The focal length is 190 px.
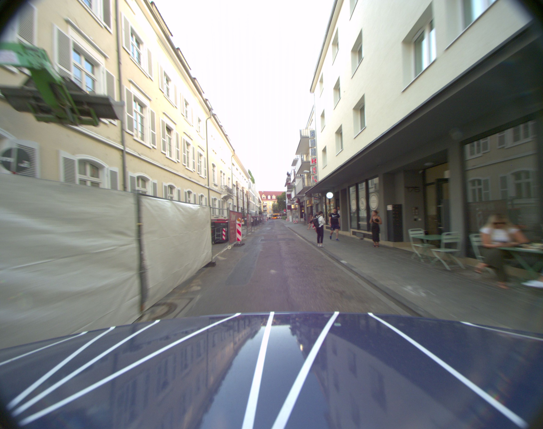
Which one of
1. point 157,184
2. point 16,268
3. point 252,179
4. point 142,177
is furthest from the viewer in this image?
point 252,179

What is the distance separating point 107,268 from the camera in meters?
2.27

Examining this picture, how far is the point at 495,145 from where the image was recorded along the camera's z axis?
4.71 m

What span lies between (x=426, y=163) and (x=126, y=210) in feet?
25.7

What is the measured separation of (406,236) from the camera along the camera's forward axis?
25.0 feet

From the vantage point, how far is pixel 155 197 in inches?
440

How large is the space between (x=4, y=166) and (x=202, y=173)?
49.3 ft

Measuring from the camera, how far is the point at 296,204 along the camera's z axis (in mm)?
41752

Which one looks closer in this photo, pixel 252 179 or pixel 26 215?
pixel 26 215

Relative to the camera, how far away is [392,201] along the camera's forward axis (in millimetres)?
8099

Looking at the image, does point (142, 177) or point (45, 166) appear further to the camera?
point (142, 177)

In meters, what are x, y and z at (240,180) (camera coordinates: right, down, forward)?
(-7.28, -8.35, 43.65)

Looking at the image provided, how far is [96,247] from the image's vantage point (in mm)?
2144

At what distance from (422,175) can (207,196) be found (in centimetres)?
1791

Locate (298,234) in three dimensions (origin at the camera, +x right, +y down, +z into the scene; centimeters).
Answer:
(236, 157, 1730)

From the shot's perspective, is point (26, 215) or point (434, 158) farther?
point (434, 158)

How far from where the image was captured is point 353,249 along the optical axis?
28.3 ft

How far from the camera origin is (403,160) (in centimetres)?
678

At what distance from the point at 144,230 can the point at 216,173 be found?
21886 mm

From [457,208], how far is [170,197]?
14.4 m

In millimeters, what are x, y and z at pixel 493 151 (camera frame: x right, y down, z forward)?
(5485, -1613, 4738)

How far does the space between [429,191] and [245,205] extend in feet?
137

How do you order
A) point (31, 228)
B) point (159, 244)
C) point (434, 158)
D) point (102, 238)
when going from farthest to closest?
1. point (434, 158)
2. point (159, 244)
3. point (102, 238)
4. point (31, 228)
